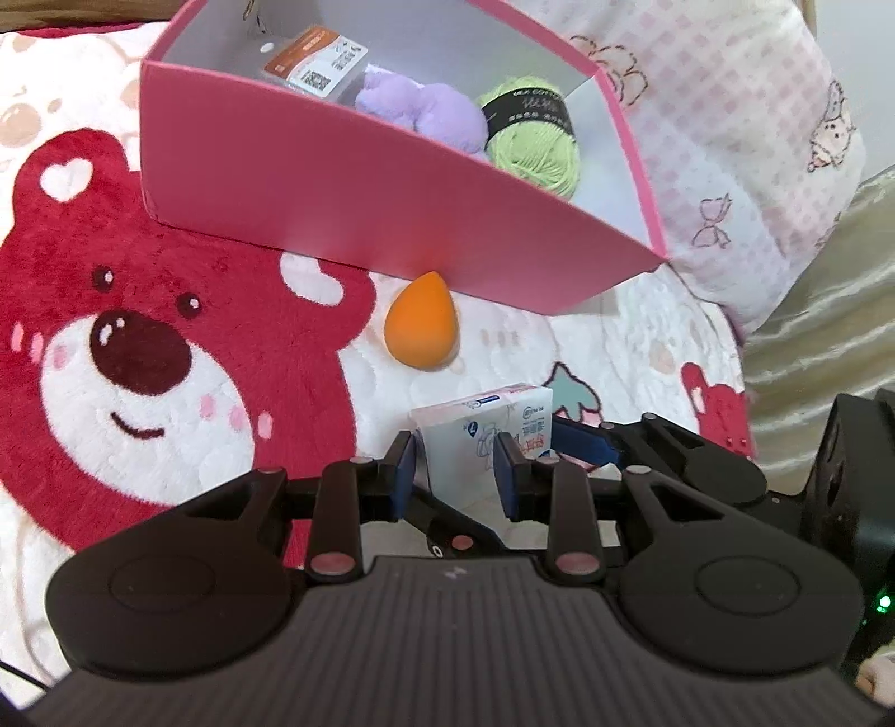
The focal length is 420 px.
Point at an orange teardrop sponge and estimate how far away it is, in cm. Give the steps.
Position in the image: (420, 324)
Edge pixels: (421, 275), (421, 371)
Apparent size = 371 − 275 = 96 px
Physical size ≈ 5.2 cm
Depth = focal length × physical size / apparent size = 420 × 5.2 / 96 = 22.8 cm
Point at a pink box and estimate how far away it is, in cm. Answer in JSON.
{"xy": [335, 185], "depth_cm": 16.4}
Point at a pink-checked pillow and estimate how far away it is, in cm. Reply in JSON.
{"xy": [727, 140], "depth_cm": 33.8}
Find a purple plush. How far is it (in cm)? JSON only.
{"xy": [420, 106], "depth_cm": 25.8}
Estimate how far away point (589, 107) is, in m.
0.299
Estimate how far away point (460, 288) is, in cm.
26.4
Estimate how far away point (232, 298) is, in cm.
18.8
